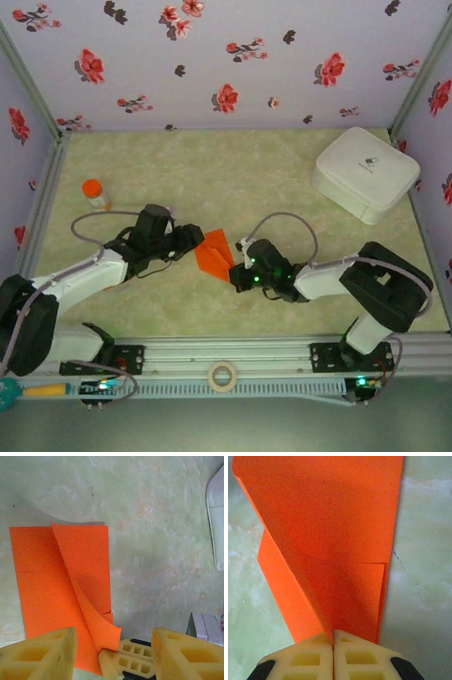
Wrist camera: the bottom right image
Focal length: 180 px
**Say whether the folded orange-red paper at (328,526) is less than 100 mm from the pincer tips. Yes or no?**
Yes

